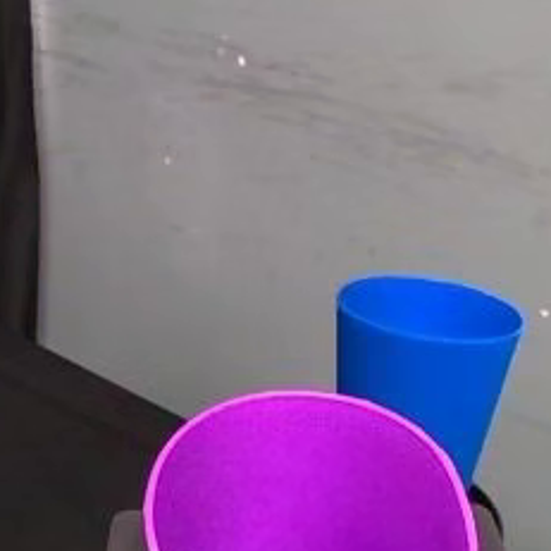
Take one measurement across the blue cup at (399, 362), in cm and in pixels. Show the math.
Physical span ≈ 5.5 cm
Endpoints: (337, 342), (499, 394)
Span in the image = √((499 − 337)² + (394 − 342)²) = 170 px
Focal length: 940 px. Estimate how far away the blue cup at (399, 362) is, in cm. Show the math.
Depth = focal length × physical span / span in the image = 940 × 5.5 / 170 = 30.4 cm
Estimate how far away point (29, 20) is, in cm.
102.4
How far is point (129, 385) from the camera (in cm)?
106.3
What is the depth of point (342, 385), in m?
0.325
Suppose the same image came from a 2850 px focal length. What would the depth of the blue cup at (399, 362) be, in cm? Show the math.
Depth = focal length × physical span / span in the image = 2850 × 5.5 / 170 = 92.2 cm
